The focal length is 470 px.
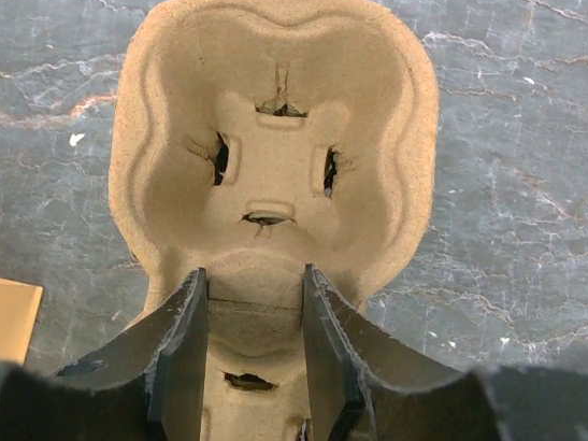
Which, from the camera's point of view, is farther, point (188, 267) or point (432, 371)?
point (188, 267)

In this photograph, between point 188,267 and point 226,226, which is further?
point 226,226

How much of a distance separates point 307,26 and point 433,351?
0.18 m

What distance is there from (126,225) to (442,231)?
177mm

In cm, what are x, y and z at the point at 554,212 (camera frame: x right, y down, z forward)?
(13.9, -0.4, 25.8)

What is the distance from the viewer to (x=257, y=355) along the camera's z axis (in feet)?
0.51

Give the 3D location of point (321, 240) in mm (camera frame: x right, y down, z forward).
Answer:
(10, 7, 174)

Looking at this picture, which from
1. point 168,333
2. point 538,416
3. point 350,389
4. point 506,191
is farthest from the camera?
point 506,191

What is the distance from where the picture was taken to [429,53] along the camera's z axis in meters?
0.28

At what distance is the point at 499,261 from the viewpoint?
25.5 centimetres

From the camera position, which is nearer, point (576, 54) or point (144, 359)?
point (144, 359)

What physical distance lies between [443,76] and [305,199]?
0.476ft

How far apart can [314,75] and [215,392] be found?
0.13 metres

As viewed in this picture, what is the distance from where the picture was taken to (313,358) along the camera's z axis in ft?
0.36

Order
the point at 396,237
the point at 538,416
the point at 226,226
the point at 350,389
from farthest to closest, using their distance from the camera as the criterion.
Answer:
the point at 226,226
the point at 396,237
the point at 350,389
the point at 538,416

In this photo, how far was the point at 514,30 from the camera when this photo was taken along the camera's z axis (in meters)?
0.28

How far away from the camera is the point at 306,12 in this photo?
0.474 ft

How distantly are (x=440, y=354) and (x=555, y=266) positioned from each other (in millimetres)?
76

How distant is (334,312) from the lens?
10.6cm

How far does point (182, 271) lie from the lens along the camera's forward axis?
15.0 cm

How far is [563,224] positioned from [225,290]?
19.9 centimetres

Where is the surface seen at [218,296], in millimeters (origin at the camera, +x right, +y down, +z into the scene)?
(-24, 24, 147)

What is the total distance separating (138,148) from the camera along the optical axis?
0.14 meters
